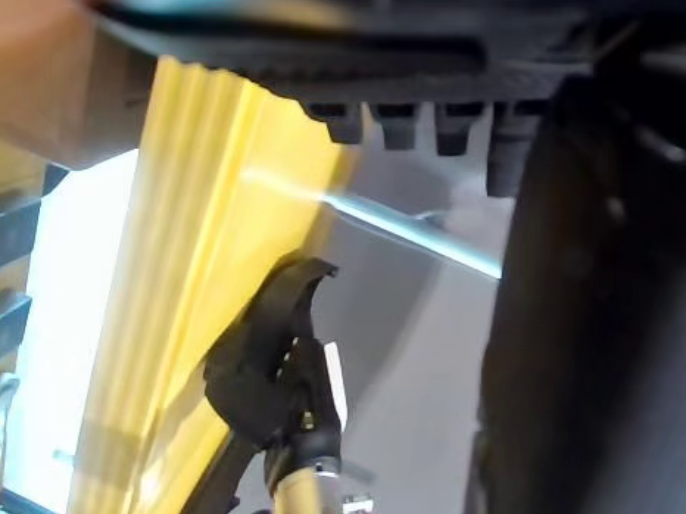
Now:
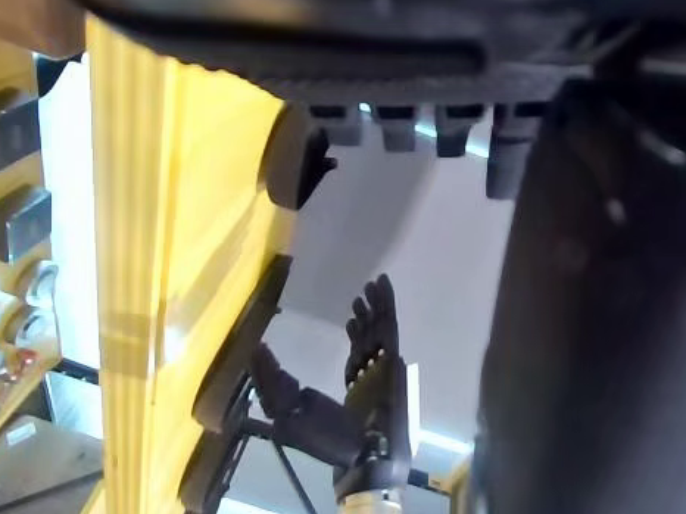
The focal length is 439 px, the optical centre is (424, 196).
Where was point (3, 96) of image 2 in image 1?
[6, 197]
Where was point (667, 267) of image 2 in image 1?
on the gripper
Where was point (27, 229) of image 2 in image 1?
out of view
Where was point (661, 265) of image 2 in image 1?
on the gripper
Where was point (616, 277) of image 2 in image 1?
on the gripper
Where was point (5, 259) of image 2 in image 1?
out of view
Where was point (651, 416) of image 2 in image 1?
on the gripper
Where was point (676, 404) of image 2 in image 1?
on the gripper
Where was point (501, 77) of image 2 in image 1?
on the gripper
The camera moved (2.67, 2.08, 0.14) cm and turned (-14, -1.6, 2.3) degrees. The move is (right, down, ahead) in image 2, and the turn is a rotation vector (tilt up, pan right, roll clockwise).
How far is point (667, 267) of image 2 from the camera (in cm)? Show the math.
Match in image 1: it moves with the camera, so can't triangulate
Depth by eye ≈ 4.8 cm
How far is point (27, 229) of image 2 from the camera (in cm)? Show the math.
Match in image 1: out of view, so can't triangulate
Depth by eye ≈ 79.3 cm
